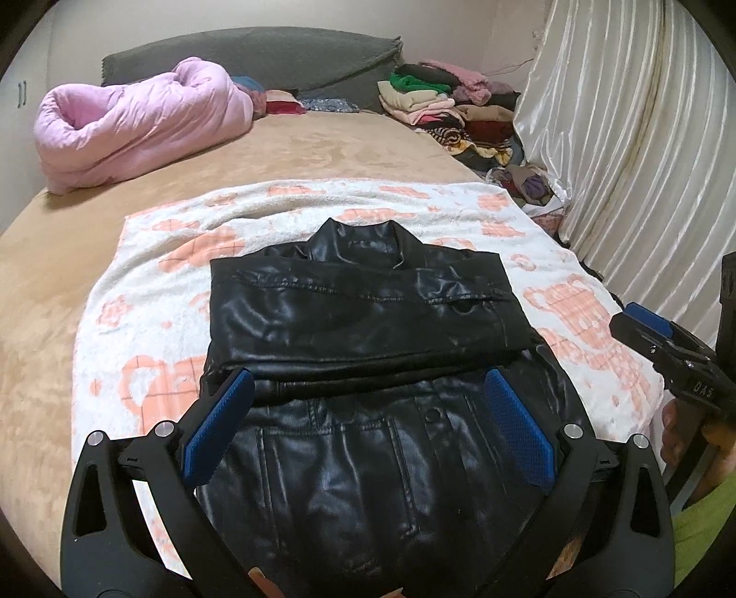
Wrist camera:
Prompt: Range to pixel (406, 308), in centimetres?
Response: Around 36.0 cm.

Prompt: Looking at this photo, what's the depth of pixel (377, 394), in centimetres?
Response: Around 28.4 cm.

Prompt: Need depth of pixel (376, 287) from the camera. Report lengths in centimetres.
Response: Around 37.2 cm.

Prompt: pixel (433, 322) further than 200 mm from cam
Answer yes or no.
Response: Yes.

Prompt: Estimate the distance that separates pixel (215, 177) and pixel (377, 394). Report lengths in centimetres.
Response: Around 66.4 cm.

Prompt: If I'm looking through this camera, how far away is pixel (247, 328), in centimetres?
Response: Around 28.2 cm.

